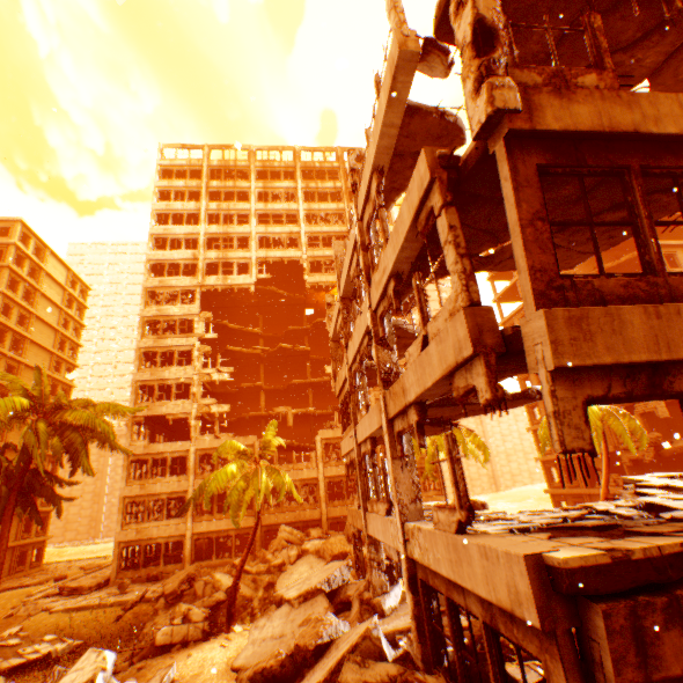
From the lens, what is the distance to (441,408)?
987 cm

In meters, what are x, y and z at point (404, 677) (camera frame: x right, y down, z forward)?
(1.00, 5.34, 5.88)

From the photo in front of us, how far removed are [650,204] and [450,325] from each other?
16.8ft

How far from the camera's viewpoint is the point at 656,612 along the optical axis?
3654 millimetres

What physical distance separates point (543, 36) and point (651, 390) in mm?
6773

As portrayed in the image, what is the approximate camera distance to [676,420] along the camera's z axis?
30976 millimetres

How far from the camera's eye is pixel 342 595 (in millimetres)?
13835

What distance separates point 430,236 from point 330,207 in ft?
114

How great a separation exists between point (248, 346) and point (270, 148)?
75.1 feet

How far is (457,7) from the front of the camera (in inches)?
212

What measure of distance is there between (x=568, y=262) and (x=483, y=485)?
7576 centimetres

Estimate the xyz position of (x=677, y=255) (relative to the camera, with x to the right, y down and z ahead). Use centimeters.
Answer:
(2815, -724, 3133)

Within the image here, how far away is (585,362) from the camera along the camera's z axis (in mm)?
4124

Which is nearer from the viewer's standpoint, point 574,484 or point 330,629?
point 330,629

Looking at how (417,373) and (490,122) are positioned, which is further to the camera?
(417,373)

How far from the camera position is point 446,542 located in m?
6.05

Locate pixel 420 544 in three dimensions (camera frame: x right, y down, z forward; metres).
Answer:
(1.56, 4.00, 7.31)

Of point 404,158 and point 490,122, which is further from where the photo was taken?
point 404,158

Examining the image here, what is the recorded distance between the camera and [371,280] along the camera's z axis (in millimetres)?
10811

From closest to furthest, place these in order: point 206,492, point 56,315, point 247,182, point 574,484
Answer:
point 206,492 → point 574,484 → point 247,182 → point 56,315

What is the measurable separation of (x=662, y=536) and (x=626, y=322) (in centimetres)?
247

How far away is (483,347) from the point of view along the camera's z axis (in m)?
4.91

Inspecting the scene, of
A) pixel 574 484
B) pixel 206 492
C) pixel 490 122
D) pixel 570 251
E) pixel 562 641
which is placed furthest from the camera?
pixel 574 484
